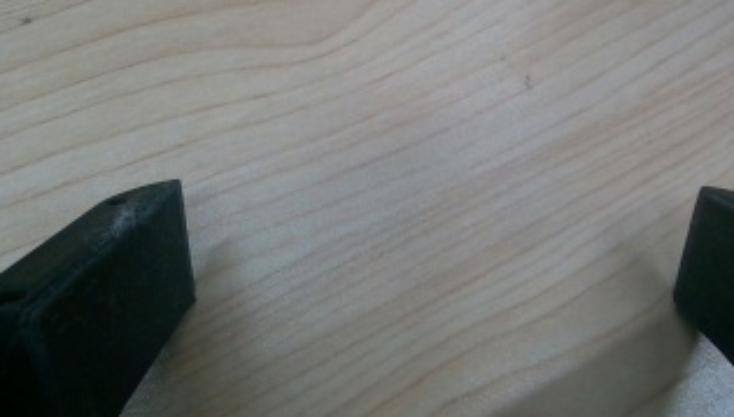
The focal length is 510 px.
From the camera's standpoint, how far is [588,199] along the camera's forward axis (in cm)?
10.5

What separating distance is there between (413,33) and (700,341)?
0.090 meters

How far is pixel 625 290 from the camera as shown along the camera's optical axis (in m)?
0.097

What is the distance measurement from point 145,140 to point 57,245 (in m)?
0.049

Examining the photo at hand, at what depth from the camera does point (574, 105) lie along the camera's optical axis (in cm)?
11.3

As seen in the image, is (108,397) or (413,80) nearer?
(108,397)

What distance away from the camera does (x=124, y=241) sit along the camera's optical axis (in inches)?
2.84

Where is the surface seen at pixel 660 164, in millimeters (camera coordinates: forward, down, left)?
(107, -10, -64)

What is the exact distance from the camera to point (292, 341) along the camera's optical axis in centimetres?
9.6

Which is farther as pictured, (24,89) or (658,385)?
(24,89)

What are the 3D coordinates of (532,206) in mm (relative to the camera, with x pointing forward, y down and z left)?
(104, -1, -35)

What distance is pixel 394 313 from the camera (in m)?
0.097

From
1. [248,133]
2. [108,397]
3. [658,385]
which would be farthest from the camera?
[248,133]

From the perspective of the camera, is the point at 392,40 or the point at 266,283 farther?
the point at 392,40

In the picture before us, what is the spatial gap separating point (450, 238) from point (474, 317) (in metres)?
0.016

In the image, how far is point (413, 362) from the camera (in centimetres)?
9.4

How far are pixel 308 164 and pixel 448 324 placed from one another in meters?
0.044

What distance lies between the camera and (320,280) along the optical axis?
0.100 metres

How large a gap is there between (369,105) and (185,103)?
0.138 feet

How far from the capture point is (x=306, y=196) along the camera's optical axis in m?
0.107

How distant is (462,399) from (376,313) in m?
0.022

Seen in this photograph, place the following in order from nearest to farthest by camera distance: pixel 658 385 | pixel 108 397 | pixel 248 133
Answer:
pixel 108 397 → pixel 658 385 → pixel 248 133

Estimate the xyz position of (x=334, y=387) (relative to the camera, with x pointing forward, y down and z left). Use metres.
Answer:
(0.093, 0.032, 0.006)
